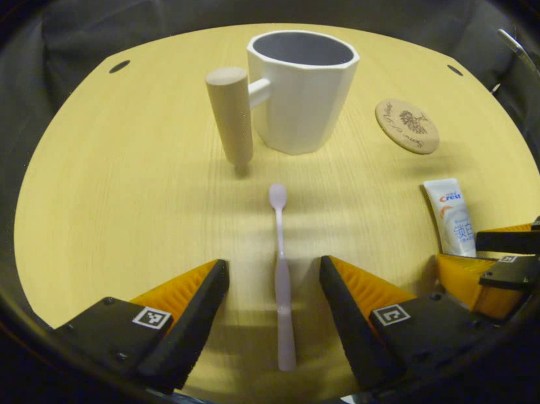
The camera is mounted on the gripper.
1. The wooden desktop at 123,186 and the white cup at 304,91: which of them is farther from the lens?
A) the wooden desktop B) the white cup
A
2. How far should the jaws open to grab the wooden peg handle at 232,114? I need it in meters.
0.022 m
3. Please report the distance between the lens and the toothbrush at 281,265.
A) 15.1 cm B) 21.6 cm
A
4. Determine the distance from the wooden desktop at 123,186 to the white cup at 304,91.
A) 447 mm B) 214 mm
B
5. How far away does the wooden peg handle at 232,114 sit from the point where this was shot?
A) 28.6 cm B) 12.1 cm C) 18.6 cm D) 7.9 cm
B
